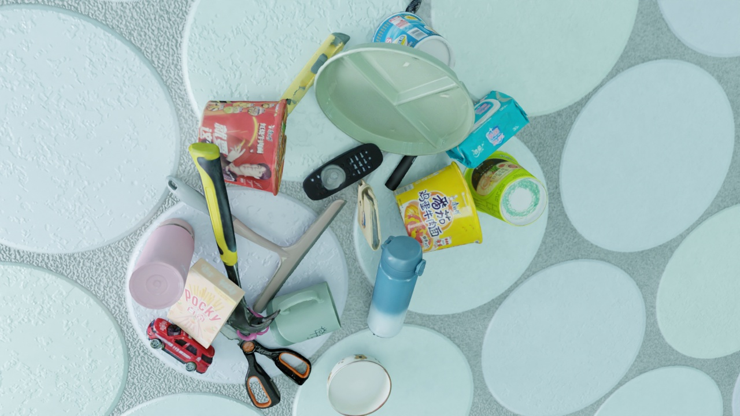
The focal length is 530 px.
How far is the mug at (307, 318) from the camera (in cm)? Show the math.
Edge pixels: (269, 326), (334, 304)
True span across the view ≈ 11.1 cm
Span in pixels = √((334 - 269)² + (326 - 304)²) = 69 px
Distance from the camera = focal length × true span / span in pixels = 530 × 11.1 / 69 = 85.3 cm
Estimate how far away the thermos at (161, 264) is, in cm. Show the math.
Edge pixels: (179, 219), (147, 308)
True span across the view ≈ 13.2 cm
Span in pixels = √((179 - 147)² + (308 - 219)²) = 95 px
Distance from the camera = focal length × true span / span in pixels = 530 × 13.2 / 95 = 73.6 cm
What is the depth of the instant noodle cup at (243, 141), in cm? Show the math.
Edge pixels: (273, 101), (273, 195)
True span across the view ≈ 13.3 cm
Span in pixels = 195 - 101 = 94 px
Distance from the camera = focal length × true span / span in pixels = 530 × 13.3 / 94 = 75.0 cm
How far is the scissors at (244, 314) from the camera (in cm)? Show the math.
Edge pixels: (225, 265), (273, 321)
True span across the view ≈ 12.2 cm
Span in pixels = √((273 - 225)² + (321 - 265)²) = 74 px
Distance from the camera = focal length × true span / span in pixels = 530 × 12.2 / 74 = 87.4 cm
